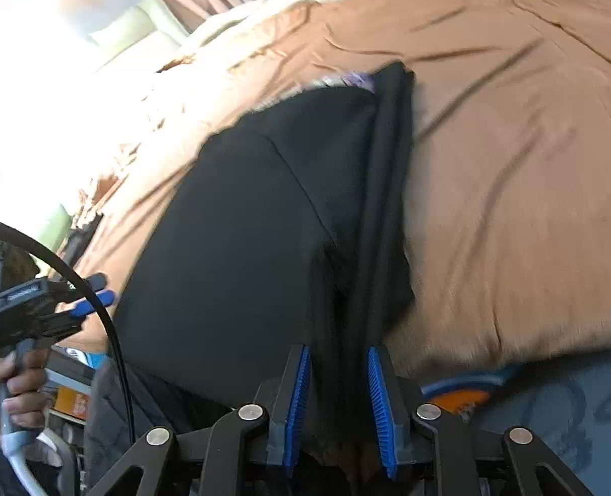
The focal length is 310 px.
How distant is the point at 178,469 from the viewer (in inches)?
2.32

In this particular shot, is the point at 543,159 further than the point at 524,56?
No

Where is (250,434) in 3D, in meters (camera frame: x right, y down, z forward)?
(-0.014, 0.044, 0.067)

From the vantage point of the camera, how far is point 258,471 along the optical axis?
0.061 m

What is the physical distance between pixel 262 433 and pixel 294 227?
117 millimetres

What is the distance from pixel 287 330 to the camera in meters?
0.143

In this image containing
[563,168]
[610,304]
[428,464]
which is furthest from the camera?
[563,168]

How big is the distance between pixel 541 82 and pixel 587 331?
246 mm

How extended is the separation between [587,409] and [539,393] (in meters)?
0.032

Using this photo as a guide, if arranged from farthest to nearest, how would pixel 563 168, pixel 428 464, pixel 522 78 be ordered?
1. pixel 522 78
2. pixel 563 168
3. pixel 428 464

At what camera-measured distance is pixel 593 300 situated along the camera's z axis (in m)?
0.117

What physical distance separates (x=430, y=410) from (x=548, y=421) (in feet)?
0.383

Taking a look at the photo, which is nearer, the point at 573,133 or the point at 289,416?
the point at 289,416

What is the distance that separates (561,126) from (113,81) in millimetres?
1710

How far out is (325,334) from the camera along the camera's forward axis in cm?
12.7

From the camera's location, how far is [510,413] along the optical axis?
13.3cm

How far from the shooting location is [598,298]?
0.116 meters

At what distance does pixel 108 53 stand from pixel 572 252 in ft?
6.127

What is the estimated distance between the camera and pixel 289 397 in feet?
0.258

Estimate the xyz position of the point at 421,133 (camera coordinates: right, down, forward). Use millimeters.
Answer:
(92, -96, 244)

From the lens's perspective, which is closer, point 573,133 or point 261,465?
point 261,465

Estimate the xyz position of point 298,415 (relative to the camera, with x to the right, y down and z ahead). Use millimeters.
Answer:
(-3, 43, 76)

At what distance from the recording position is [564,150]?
171 mm
